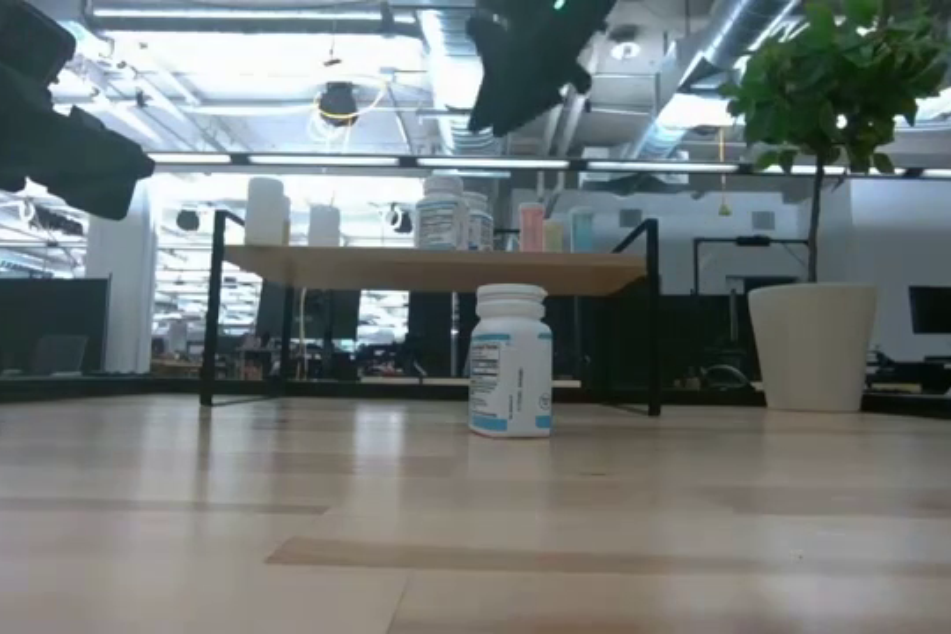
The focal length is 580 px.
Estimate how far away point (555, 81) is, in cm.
56.3
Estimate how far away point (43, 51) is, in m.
0.365
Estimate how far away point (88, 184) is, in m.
0.358
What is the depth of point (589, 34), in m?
0.497
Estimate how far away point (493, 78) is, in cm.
51.3
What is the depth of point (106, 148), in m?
0.333
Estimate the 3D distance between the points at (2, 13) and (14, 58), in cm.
2.7
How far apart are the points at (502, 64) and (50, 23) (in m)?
0.303
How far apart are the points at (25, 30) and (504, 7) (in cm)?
35.3
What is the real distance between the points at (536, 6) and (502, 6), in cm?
3.1
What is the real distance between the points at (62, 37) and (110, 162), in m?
0.113
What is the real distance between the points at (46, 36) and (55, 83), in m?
0.038
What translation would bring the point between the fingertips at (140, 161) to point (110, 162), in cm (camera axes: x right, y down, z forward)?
-1.0, 0.4, -1.3
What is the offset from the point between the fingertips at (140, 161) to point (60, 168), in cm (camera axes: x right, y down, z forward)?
-3.6, 0.8, -1.6
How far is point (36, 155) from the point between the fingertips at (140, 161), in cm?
5.1
